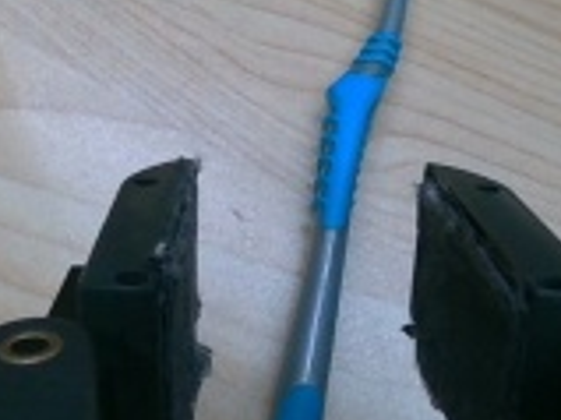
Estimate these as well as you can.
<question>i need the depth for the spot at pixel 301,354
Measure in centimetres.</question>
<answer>Close to 13.8cm.</answer>
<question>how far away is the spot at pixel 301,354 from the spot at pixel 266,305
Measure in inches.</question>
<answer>Around 0.6in.</answer>
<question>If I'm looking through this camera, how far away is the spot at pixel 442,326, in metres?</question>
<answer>I'd estimate 0.096m.</answer>
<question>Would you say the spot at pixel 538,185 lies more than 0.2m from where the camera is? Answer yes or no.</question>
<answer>no</answer>
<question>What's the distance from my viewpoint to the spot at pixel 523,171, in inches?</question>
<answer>Looks like 6.8in.</answer>
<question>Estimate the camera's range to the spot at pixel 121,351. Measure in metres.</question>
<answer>It's 0.077m away.</answer>
